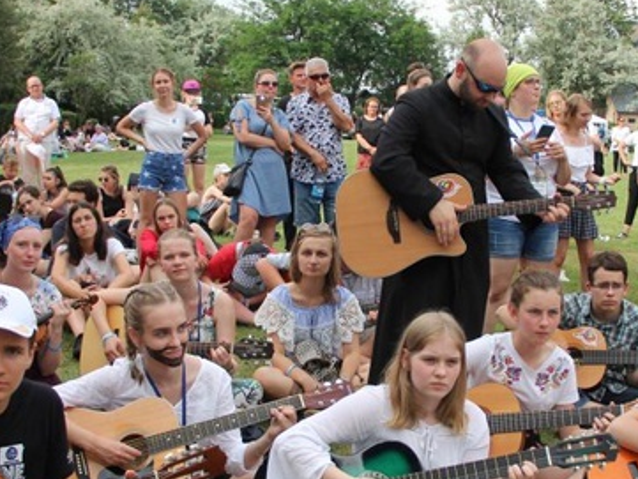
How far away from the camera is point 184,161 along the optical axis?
1007 cm

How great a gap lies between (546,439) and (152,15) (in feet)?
257

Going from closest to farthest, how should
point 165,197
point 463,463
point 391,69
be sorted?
point 463,463 → point 165,197 → point 391,69

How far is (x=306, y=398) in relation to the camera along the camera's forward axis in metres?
4.19

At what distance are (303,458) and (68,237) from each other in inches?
164

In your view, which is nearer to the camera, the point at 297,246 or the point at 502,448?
the point at 502,448

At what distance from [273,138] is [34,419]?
6107 mm

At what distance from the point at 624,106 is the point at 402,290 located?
54.9 m

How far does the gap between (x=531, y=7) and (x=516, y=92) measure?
71.4 m

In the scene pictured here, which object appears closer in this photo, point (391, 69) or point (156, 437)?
point (156, 437)

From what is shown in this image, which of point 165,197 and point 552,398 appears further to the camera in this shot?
point 165,197

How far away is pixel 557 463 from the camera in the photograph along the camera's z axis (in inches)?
134

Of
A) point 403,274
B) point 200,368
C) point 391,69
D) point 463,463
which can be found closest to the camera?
point 463,463

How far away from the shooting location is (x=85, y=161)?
28699 millimetres

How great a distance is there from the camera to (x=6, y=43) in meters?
44.1

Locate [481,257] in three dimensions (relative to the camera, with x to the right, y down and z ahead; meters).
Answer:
(0.85, 0.09, 5.08)

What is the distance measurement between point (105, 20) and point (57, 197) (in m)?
42.9

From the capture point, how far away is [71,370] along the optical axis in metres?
6.84

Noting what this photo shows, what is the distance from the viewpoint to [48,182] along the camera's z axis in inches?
453

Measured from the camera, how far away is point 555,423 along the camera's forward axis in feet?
14.1

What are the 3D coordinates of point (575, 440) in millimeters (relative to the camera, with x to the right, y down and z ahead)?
(948, 745, 3521)

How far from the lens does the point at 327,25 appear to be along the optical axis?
6828 cm

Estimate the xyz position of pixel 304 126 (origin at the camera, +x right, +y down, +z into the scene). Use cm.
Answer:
(-12, -104, 917)
